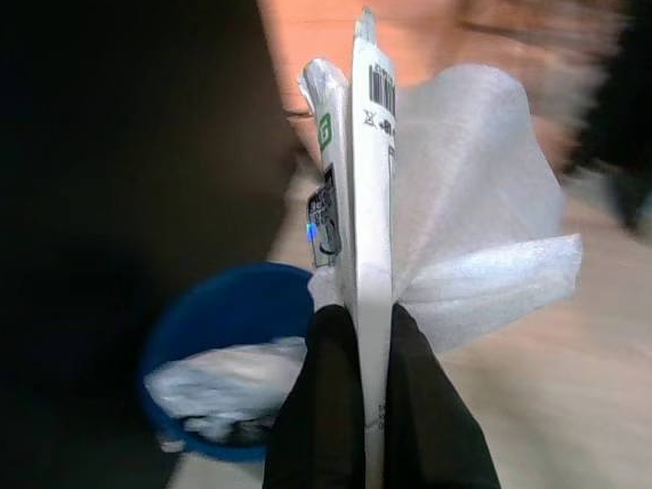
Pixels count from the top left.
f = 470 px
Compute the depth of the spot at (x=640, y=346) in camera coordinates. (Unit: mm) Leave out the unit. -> 803
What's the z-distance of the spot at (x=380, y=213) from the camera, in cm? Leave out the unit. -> 8.7
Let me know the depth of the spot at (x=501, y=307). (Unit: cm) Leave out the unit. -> 11.9
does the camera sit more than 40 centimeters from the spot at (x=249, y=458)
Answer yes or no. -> yes
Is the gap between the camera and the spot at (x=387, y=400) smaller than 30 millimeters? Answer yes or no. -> no
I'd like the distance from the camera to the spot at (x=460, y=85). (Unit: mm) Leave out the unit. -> 141
